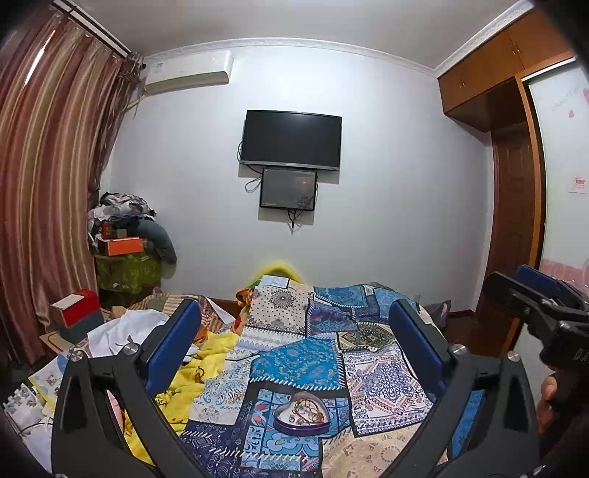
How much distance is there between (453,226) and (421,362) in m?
2.22

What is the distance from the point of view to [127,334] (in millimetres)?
622

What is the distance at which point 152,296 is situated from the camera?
3.587 feet

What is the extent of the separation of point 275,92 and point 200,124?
2.198ft

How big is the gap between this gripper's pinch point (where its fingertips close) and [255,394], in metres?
0.40

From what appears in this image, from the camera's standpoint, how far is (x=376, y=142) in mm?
1649

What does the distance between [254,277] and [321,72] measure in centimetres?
182.6

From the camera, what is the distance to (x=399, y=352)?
1.622ft

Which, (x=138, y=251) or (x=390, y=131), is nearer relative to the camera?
(x=138, y=251)

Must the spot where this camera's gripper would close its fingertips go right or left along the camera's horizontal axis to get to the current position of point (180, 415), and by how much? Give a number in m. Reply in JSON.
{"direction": "left", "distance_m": 0.251}

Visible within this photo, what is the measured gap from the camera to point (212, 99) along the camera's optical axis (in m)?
1.57

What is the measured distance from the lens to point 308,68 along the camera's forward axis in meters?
1.56

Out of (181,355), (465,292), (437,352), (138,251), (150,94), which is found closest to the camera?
(437,352)

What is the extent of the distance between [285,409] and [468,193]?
2.33 metres

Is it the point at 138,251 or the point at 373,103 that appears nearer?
the point at 138,251

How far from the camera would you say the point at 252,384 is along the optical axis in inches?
16.44

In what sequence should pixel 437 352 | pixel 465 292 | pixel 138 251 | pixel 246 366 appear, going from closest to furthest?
pixel 437 352
pixel 246 366
pixel 138 251
pixel 465 292

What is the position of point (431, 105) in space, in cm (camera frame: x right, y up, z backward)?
(131.8, 126.8, -161.2)

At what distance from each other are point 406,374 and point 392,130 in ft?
5.99

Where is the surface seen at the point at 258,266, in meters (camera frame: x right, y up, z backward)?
(-0.284, -0.226, -1.751)

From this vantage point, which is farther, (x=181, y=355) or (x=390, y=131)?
(x=390, y=131)

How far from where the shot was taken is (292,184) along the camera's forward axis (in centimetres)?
160.5

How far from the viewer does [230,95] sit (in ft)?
5.16

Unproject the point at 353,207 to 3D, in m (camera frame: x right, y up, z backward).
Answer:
(0.450, 0.227, -1.708)

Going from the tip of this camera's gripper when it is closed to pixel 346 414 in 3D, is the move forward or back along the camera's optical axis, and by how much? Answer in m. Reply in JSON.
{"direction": "forward", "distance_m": 0.193}

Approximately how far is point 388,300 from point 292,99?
1607 mm

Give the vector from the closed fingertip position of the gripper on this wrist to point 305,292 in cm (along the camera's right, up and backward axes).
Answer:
(4.4, -20.6, -83.4)
